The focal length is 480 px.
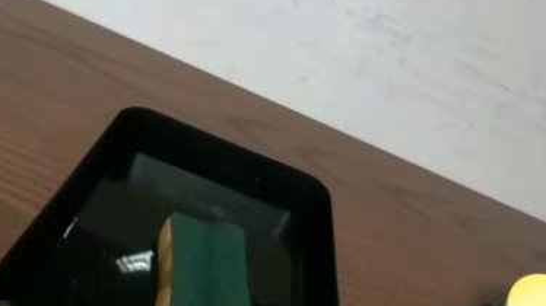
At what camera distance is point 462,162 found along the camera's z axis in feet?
2.10

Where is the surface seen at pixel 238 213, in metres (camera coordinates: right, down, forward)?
(-0.029, 0.051, 0.396)

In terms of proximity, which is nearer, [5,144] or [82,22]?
[5,144]

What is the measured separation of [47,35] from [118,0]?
0.341 feet

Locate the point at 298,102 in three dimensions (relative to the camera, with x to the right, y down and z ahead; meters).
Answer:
(0.032, -0.065, 0.622)

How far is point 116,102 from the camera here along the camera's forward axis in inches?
18.37

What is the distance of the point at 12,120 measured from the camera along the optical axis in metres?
0.38

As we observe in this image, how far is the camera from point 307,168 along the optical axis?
518mm

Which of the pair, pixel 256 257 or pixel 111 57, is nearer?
pixel 256 257

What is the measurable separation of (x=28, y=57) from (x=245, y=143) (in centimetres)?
23.8

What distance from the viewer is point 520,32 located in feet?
1.83

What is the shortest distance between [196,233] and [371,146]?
38.2 centimetres

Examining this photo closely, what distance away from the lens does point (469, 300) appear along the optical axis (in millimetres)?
436

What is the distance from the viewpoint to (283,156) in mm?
518

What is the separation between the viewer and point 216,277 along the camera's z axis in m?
0.28

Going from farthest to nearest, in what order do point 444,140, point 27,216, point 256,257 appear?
1. point 444,140
2. point 256,257
3. point 27,216

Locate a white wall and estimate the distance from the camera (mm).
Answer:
(435, 29), 564 mm

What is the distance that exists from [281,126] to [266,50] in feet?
0.32
